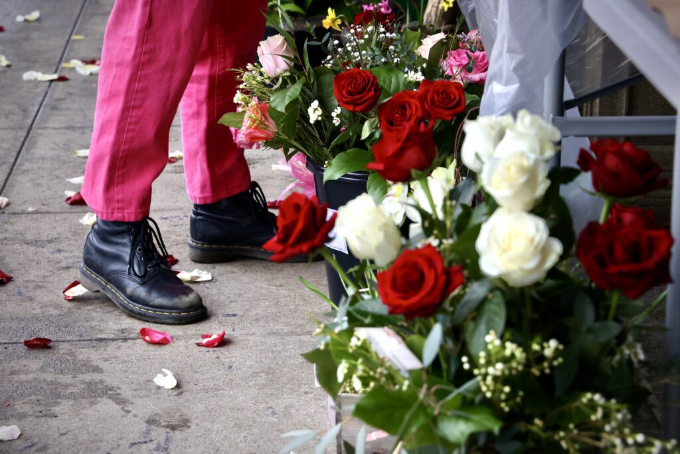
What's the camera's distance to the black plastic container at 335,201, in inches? 93.6
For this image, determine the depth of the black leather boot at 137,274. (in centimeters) 257.8
